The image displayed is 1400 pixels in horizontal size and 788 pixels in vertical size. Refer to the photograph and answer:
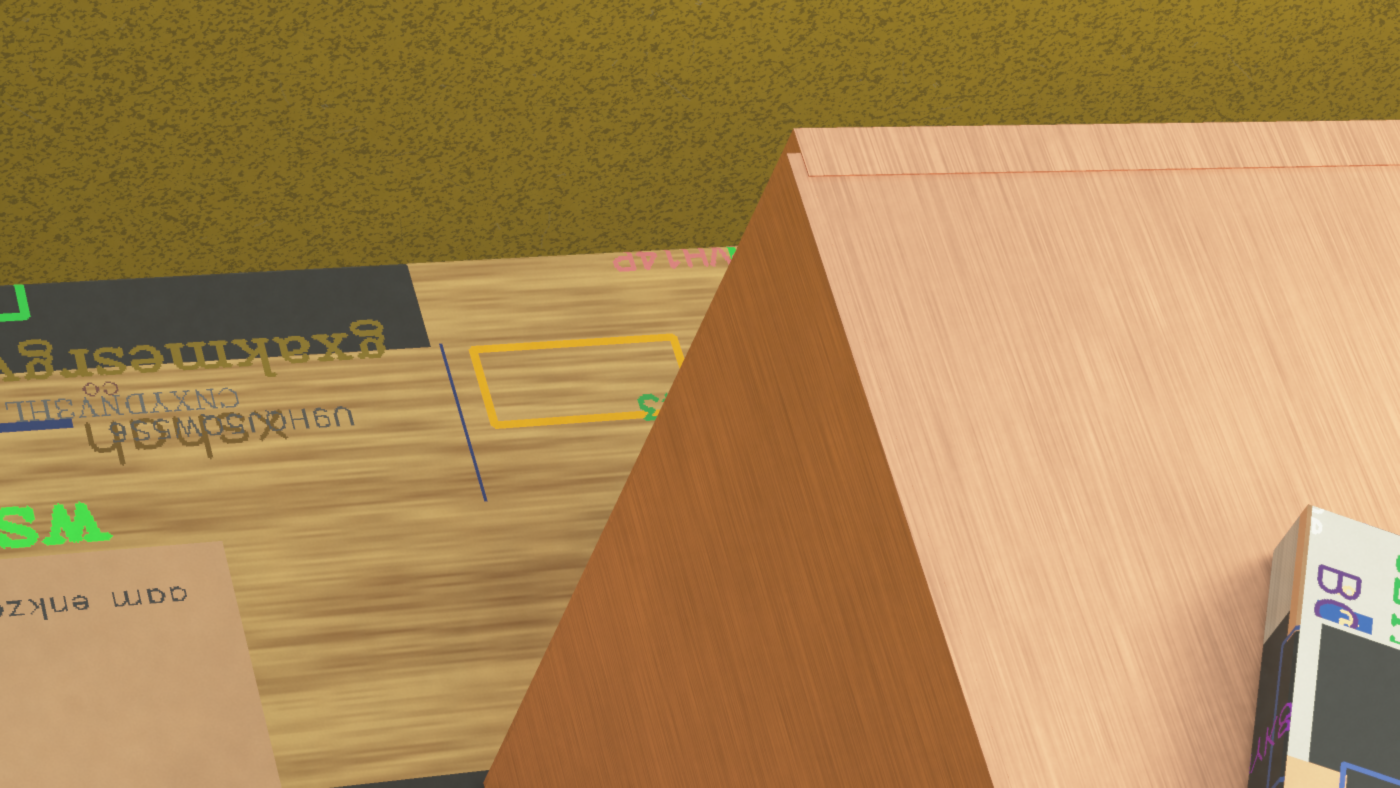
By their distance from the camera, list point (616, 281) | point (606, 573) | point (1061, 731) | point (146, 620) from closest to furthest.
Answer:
point (1061, 731) → point (606, 573) → point (146, 620) → point (616, 281)

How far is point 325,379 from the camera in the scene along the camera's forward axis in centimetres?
113.8

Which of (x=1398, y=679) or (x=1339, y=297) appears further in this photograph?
(x=1339, y=297)

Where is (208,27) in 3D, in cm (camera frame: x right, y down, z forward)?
(-20.6, -15.4, 148.3)

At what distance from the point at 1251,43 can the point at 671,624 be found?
34.60 inches

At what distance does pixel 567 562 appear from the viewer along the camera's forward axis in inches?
44.23

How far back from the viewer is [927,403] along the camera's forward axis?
0.790 metres

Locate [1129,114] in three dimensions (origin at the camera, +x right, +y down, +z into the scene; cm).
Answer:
(21.0, -13.7, 173.0)

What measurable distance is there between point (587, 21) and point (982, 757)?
0.853 meters

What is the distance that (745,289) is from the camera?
0.849 meters

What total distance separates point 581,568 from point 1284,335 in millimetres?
346

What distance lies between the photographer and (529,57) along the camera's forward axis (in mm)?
1560

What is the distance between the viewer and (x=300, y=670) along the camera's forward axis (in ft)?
3.517

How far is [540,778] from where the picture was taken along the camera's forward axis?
1.006 metres

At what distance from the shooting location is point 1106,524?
30.89 inches

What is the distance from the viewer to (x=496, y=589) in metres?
1.110

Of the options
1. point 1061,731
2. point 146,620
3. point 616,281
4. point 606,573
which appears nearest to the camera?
point 1061,731

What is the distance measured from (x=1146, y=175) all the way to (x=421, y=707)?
0.331 m

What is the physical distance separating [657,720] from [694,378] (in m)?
0.095

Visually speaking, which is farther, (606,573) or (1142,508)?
(606,573)

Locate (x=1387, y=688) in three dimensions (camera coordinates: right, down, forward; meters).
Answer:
(0.146, 0.063, 0.753)

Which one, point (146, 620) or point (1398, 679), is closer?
point (1398, 679)
